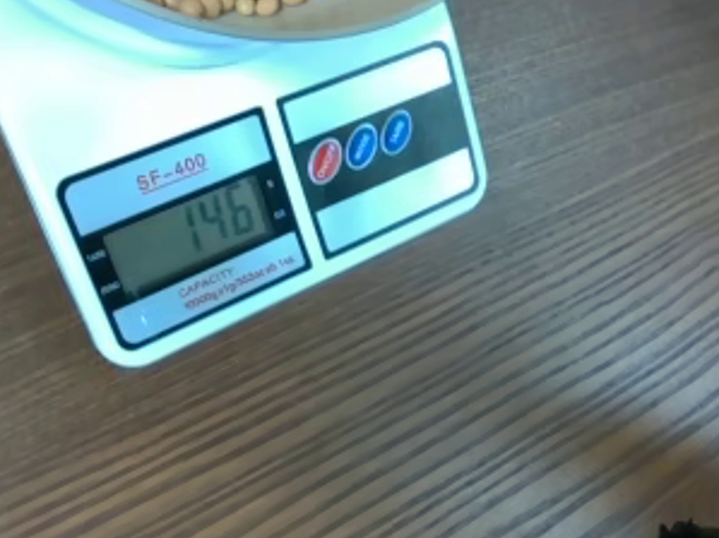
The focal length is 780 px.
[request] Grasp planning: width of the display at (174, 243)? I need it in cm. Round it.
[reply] 2
